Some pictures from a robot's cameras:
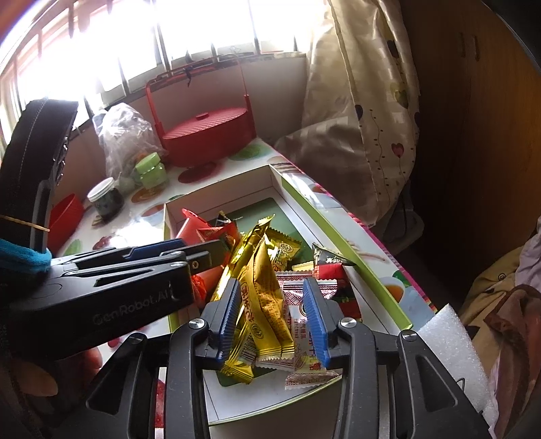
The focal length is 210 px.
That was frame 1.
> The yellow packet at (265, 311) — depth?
From the viewpoint of this photo, the yellow packet at (265, 311) is 4.5 in away.
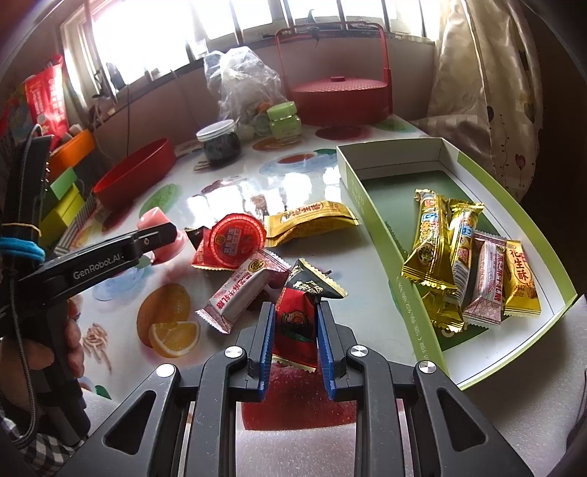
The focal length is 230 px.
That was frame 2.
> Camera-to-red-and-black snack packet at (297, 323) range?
Relative to the camera, the red-and-black snack packet at (297, 323) sits at a depth of 4.4 in.
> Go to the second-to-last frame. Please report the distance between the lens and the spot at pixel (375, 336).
Judging by eye, the spot at pixel (375, 336) is 2.8 in from the camera.
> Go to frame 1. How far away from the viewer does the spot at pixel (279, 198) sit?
Judging by eye, the spot at pixel (279, 198) is 10.4 in from the camera.
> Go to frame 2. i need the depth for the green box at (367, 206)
In camera coordinates, the green box at (367, 206) has a depth of 6.6 in.
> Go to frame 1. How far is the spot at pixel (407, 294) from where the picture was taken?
The range from the camera to the spot at pixel (407, 294) is 5.7 in.
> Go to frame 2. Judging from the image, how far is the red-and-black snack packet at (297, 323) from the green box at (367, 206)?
The red-and-black snack packet at (297, 323) and the green box at (367, 206) sit about 4.2 in from each other.
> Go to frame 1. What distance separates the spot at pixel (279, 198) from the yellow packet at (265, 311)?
The 3D distance between the spot at pixel (279, 198) and the yellow packet at (265, 311) comes to 6.8 in.
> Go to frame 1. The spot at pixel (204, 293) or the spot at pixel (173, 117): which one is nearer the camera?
Between the spot at pixel (204, 293) and the spot at pixel (173, 117), the one more in the foreground is the spot at pixel (204, 293).
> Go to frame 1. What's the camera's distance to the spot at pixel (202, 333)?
From where the picture was taken, the spot at pixel (202, 333) is about 2.8 in away.
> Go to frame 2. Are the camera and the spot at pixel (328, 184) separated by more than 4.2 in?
yes
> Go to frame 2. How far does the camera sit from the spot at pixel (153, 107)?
The distance from the camera to the spot at pixel (153, 107) comes out to 18.1 in.
